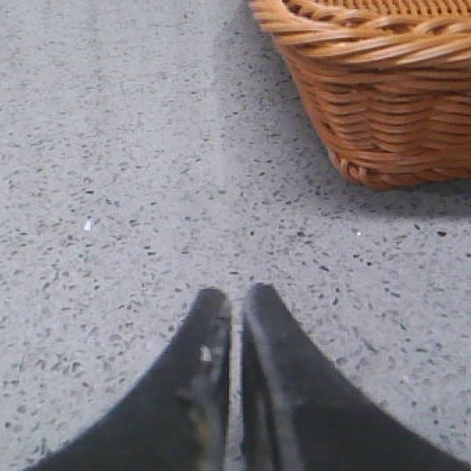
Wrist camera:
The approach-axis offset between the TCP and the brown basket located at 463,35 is 0.073 metres.
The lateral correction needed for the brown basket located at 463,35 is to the right.
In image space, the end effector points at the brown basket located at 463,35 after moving up.
